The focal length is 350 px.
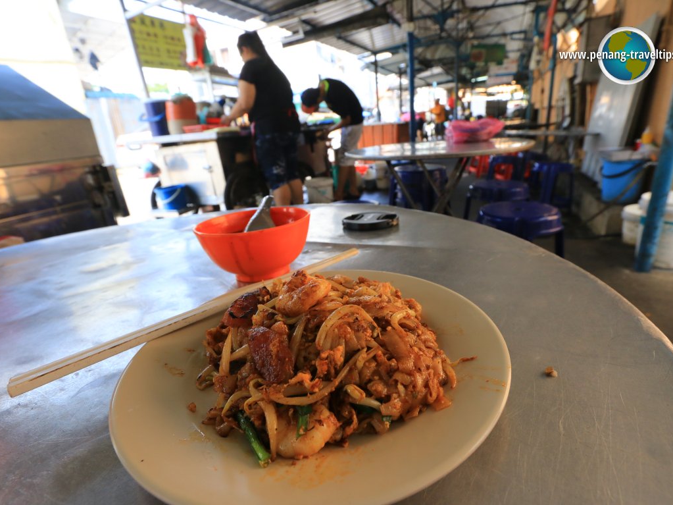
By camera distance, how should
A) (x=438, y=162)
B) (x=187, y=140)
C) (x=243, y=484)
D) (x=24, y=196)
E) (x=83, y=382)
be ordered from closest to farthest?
(x=243, y=484)
(x=83, y=382)
(x=24, y=196)
(x=187, y=140)
(x=438, y=162)

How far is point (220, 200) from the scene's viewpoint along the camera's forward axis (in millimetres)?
5239

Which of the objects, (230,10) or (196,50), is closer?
(196,50)

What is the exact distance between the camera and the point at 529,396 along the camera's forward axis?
0.59 meters

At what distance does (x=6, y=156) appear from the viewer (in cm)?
283

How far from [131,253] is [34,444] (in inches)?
43.8

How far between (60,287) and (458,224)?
1592mm

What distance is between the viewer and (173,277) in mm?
1278

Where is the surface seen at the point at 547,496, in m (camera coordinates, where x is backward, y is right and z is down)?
(-0.43, 0.27, 0.31)

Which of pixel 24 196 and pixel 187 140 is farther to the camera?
pixel 187 140

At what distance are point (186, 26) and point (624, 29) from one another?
534cm

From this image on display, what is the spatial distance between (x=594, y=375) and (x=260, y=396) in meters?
0.58

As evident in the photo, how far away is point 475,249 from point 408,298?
630 mm

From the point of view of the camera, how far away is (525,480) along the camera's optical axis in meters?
0.45

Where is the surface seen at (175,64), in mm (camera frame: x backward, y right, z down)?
(-5744, -2558, -3014)

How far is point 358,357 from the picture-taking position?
56 cm

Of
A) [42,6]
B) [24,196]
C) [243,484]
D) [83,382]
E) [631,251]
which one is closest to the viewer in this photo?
[243,484]

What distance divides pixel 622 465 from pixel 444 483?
0.78ft

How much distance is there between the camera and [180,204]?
5.38m

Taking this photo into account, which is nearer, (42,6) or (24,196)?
(24,196)

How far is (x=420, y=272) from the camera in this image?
1.12 m

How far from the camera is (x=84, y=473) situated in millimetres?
546

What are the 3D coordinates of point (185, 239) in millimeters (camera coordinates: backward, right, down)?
(-1710, -715, -60)
